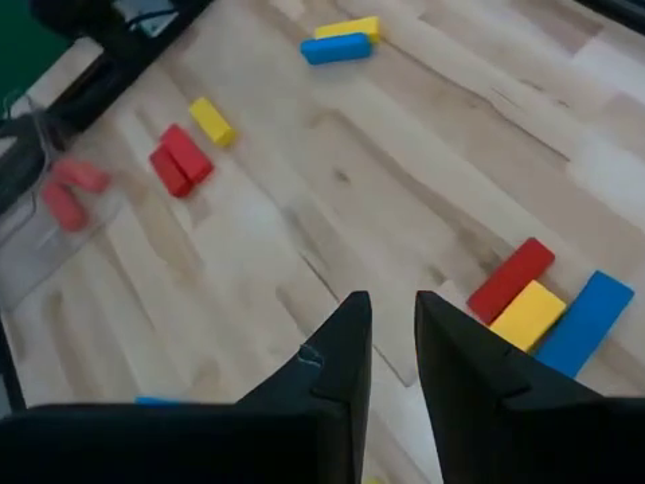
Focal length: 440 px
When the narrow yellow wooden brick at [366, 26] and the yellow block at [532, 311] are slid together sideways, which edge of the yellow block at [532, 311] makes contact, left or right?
left
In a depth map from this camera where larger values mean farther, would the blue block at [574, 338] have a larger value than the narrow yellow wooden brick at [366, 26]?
no
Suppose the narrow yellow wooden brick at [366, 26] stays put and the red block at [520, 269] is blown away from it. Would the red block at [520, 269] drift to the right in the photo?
yes
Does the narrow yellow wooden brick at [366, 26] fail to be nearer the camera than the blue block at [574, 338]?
yes
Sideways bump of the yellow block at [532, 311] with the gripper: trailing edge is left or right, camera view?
left
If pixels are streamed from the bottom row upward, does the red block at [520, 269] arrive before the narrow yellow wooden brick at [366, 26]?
yes
